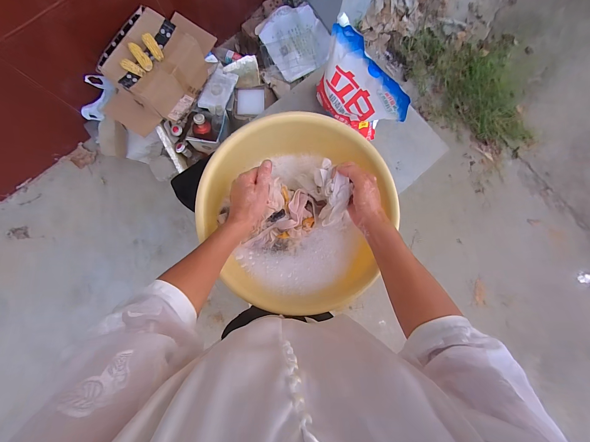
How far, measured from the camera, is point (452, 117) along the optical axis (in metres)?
1.609

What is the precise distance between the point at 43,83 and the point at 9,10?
1.455 feet

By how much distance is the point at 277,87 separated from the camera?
1240mm

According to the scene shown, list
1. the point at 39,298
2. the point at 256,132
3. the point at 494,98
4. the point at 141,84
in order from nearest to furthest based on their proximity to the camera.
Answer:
the point at 256,132 → the point at 141,84 → the point at 39,298 → the point at 494,98

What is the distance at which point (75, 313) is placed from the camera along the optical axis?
4.510 ft

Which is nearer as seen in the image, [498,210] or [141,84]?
[141,84]

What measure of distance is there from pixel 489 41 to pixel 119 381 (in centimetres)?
241.2

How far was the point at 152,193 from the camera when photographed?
1.449 meters

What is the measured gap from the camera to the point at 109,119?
129.6 cm

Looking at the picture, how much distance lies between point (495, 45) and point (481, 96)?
43.4cm

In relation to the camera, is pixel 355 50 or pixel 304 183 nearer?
pixel 304 183

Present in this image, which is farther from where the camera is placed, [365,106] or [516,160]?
[516,160]

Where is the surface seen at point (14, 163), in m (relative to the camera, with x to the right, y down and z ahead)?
(-1.402, -0.286, 1.306)

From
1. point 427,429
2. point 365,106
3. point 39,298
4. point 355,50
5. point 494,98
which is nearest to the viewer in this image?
point 427,429

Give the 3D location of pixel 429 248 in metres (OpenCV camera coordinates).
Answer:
(0.817, 0.168, 1.588)

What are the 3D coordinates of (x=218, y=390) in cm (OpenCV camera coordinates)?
(-6.4, 14.1, 21.7)

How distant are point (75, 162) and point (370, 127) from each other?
5.118 ft

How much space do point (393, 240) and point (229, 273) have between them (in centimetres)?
30.9

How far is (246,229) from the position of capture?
18.05 inches

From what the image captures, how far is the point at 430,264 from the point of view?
1576 mm

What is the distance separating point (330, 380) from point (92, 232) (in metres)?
1.605

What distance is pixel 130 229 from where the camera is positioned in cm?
143.5

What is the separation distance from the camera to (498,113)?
1629 mm
